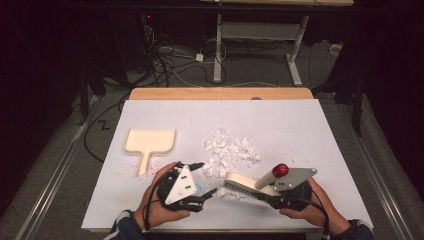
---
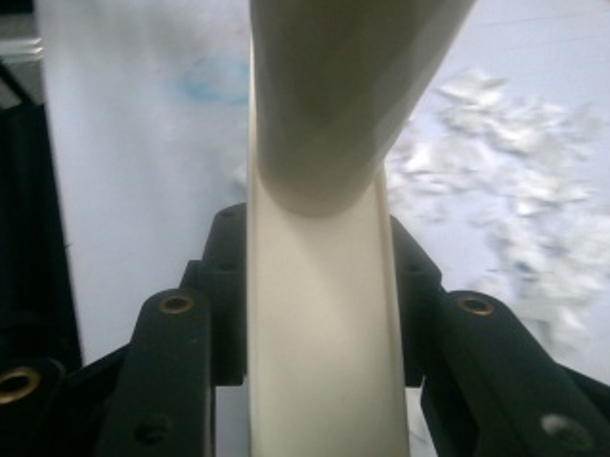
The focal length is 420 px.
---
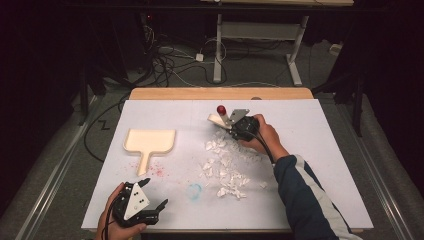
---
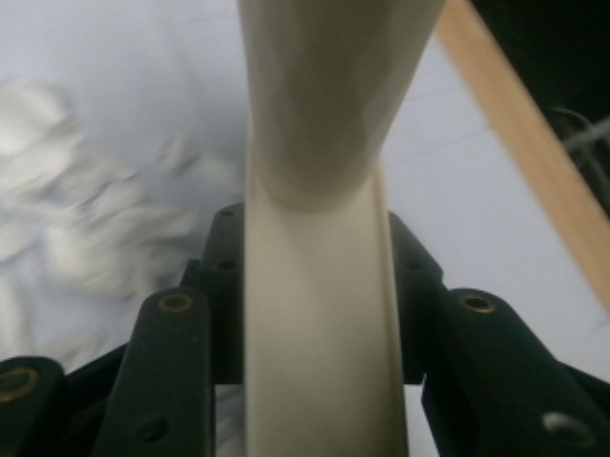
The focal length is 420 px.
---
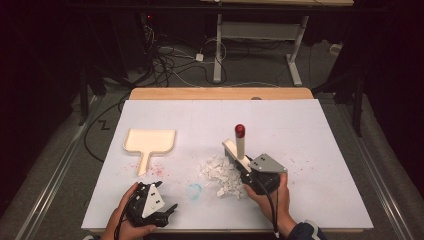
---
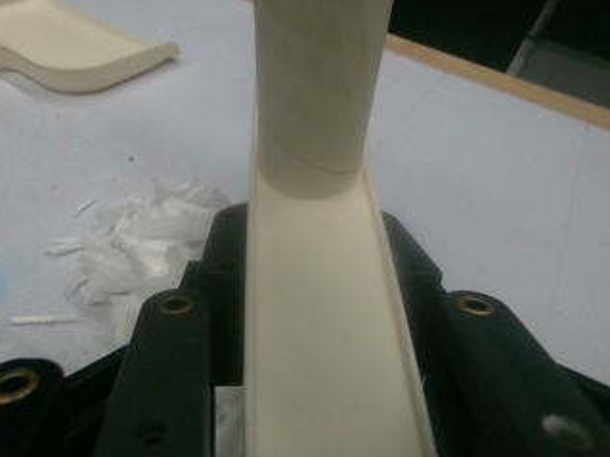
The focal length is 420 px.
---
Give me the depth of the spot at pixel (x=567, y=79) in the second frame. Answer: 33.7 centimetres
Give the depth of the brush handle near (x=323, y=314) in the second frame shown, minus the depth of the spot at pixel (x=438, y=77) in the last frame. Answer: -30.0 centimetres
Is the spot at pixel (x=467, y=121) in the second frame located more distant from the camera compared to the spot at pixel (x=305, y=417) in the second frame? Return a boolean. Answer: True
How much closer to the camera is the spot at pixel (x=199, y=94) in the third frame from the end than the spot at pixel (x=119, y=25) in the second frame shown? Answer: 11.2 centimetres
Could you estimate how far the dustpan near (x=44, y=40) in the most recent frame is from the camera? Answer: 31.2 centimetres
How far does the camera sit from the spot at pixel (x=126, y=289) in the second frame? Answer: 18.4 centimetres
